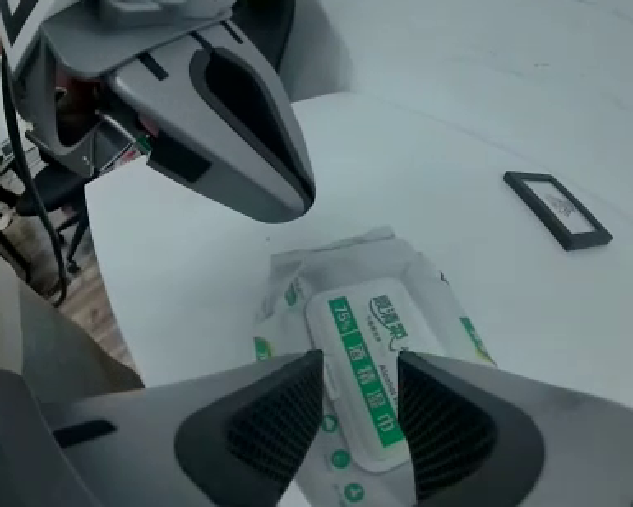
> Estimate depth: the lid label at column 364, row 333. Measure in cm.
The depth is 13.2cm.
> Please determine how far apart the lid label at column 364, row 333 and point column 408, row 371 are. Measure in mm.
About 38mm.
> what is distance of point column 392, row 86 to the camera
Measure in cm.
Roughly 49.0cm from the viewpoint.
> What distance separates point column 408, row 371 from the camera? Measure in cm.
Roughly 9.8cm.
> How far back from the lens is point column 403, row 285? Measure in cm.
Maybe 15.2cm.
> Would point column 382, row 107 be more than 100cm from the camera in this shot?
no
